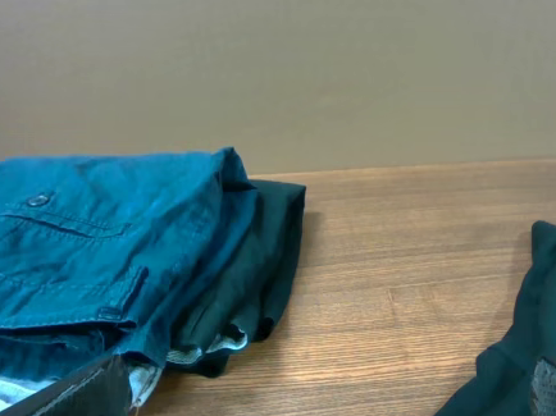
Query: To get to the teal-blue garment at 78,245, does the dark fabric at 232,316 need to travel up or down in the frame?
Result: up
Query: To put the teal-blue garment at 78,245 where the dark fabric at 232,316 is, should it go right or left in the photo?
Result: right
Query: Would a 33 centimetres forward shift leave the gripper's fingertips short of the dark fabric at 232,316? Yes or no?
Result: no
